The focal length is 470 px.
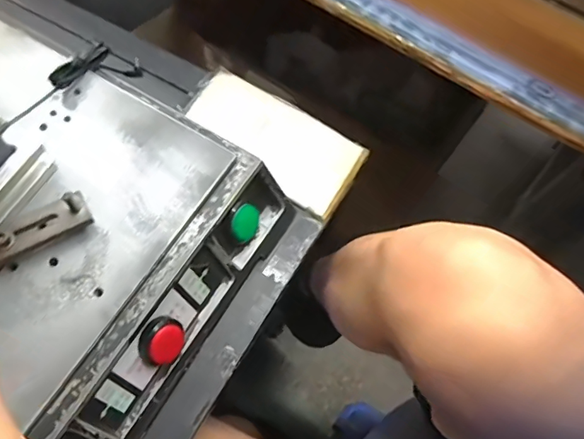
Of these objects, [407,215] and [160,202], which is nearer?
[160,202]

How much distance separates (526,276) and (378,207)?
25.17 inches

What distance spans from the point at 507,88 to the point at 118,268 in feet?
1.345

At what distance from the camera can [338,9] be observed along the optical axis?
0.548m

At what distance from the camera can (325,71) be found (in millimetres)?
1085

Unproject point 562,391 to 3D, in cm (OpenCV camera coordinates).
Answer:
(16.1, 10.6, 29.9)

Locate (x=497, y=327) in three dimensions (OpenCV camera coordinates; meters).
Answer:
(0.113, 0.062, 0.275)

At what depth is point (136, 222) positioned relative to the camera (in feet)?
1.343

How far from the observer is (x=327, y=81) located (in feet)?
3.584

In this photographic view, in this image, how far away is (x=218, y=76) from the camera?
57.4cm

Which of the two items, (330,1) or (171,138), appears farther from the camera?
(330,1)

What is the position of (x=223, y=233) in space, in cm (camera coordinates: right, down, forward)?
(-7.0, 1.5, 46.4)

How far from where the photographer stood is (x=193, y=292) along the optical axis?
439mm

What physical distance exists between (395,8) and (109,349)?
449 mm

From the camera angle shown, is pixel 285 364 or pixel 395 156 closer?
pixel 395 156

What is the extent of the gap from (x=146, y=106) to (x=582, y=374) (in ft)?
1.357

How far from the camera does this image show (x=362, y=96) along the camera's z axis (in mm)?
1088

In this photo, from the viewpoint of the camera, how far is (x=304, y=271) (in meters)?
0.691

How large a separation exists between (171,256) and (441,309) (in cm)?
23.0

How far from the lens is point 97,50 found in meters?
0.485

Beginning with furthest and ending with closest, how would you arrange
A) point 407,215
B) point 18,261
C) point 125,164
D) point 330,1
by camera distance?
point 407,215 → point 330,1 → point 125,164 → point 18,261

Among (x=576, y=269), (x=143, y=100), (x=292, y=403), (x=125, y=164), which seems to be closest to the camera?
(x=125, y=164)

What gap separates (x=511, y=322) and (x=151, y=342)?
0.908ft
